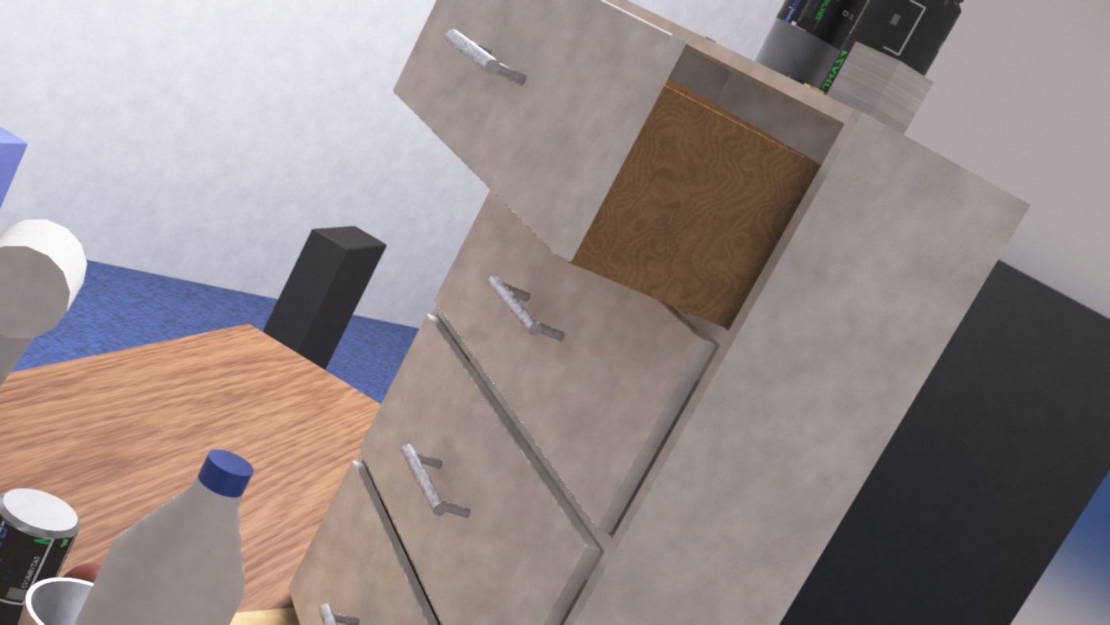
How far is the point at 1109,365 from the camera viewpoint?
12.214 ft

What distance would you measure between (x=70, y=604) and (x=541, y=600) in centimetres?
36.0

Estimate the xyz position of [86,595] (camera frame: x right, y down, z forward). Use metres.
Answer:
(-0.355, 0.214, 1.036)

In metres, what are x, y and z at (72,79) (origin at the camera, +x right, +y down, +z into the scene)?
(-1.418, -0.684, 4.023)

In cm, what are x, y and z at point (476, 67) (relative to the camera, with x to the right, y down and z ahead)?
(-6.2, -19.2, 107.0)

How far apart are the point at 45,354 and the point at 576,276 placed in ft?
9.180

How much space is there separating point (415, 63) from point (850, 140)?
453 millimetres

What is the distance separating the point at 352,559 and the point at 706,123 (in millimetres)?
610

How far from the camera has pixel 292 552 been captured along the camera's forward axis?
4.870 ft

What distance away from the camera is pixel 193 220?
4543 mm

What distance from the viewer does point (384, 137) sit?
16.077 ft

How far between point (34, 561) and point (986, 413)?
3201 mm

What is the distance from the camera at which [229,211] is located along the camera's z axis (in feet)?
15.157

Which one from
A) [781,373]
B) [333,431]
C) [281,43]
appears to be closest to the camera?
[781,373]

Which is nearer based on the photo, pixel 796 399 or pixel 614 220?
pixel 614 220

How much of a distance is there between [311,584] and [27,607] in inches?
15.31

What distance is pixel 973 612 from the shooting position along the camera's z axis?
387.4 centimetres

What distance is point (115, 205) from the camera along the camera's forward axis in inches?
170.22

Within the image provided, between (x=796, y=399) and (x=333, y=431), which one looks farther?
(x=333, y=431)

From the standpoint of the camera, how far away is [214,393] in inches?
70.31

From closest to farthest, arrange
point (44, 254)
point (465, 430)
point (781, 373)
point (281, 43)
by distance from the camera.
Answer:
1. point (44, 254)
2. point (781, 373)
3. point (465, 430)
4. point (281, 43)

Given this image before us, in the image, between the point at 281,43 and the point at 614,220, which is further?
the point at 281,43

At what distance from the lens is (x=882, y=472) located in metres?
3.904
